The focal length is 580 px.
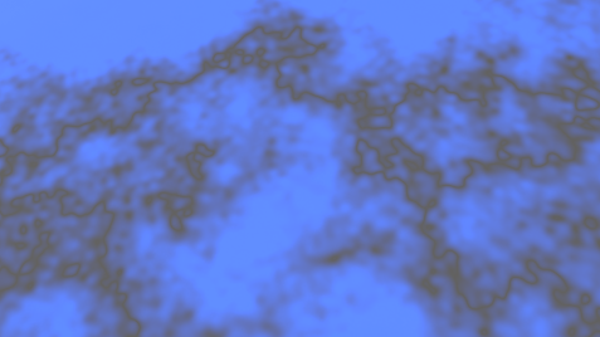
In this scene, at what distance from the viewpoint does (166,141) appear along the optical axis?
207mm

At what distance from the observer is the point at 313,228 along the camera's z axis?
18.7 centimetres

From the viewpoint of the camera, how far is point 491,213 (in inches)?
7.29

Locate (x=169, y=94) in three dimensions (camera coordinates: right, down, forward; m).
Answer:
(-0.049, -0.028, 0.217)

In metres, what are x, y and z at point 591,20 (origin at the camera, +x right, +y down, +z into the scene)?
(0.108, -0.055, 0.219)

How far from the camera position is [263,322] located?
174mm

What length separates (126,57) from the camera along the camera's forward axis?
0.227 metres

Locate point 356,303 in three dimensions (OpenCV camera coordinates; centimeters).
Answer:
(1.7, 4.0, 17.4)

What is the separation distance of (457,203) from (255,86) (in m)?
0.083

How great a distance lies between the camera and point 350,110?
0.681ft

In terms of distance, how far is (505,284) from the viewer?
0.571 feet

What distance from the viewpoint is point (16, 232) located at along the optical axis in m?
0.194

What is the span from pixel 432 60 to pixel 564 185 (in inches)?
2.50

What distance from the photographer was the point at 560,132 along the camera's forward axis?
0.647ft

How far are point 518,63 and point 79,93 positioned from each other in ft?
0.537
